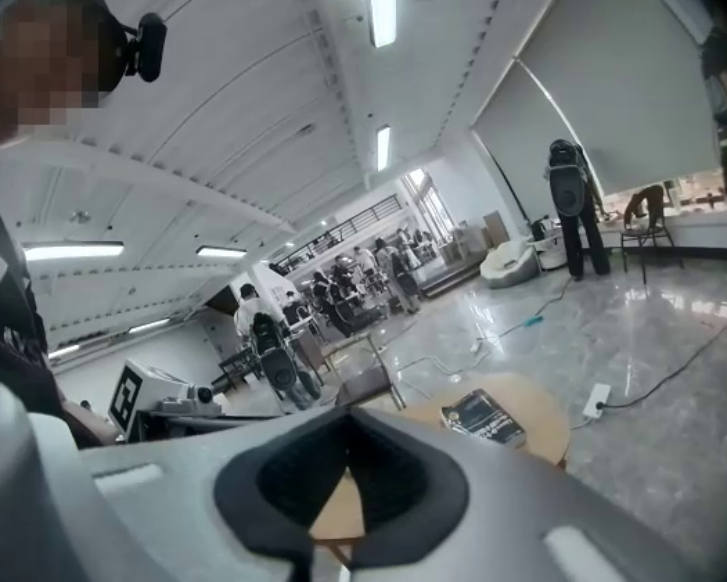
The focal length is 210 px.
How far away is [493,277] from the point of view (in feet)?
9.31

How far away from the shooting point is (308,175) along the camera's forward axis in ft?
10.15

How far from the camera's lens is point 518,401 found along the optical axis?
567 millimetres

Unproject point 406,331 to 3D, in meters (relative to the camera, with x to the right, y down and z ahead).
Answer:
(0.661, 0.621, 3.144)

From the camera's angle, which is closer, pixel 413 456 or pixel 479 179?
pixel 413 456

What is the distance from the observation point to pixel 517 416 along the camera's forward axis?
0.52m

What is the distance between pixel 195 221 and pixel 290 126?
184.6 centimetres

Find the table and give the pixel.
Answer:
(535, 409)

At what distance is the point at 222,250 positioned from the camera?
9.870 feet

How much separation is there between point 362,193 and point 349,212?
104.7 centimetres

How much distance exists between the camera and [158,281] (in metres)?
2.94

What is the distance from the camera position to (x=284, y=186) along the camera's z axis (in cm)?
302.3

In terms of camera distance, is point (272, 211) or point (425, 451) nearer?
point (425, 451)

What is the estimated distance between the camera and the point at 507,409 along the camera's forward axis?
56.3 centimetres

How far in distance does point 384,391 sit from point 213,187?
9.491 ft

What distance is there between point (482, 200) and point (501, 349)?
3.52 meters

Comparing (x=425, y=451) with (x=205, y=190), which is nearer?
(x=425, y=451)

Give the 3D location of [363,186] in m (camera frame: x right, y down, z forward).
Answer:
(0.022, -2.275, 4.332)
